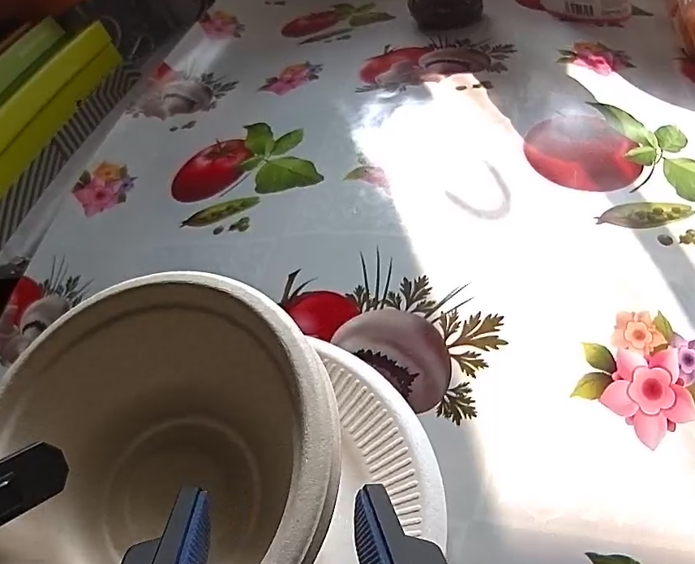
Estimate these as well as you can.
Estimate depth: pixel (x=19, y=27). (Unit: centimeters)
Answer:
47.6 centimeters from the camera.
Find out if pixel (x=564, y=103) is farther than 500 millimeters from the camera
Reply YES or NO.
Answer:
NO
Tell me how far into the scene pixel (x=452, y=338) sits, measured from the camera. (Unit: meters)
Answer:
Approximately 0.203 meters.
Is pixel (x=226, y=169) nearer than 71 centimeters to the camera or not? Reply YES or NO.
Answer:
YES
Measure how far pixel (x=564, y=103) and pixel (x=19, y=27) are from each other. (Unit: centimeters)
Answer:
About 61.1 centimeters.
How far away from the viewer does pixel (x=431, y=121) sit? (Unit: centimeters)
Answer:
Depth: 30.3 centimeters.
